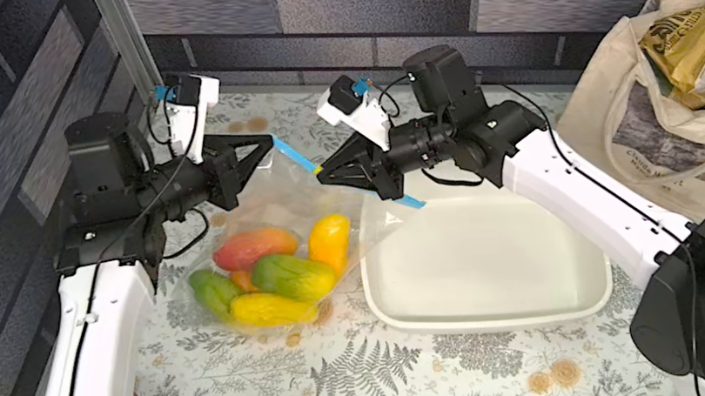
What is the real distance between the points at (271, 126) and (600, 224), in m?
0.756
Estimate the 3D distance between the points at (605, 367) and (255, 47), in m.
0.827
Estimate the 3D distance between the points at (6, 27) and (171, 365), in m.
0.512
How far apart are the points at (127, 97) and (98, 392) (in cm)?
87.6
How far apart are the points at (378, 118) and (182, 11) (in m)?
0.605
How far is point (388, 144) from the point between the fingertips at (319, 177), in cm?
10.8
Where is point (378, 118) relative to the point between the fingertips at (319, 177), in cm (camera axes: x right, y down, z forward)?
7.7, -6.9, -6.3
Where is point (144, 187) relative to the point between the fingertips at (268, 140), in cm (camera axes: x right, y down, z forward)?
-9.5, 4.9, -12.2
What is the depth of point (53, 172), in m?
0.950
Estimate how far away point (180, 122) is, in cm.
67.0
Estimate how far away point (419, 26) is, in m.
1.171
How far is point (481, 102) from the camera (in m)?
0.699
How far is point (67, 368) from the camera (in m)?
0.461
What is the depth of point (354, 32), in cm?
118.3
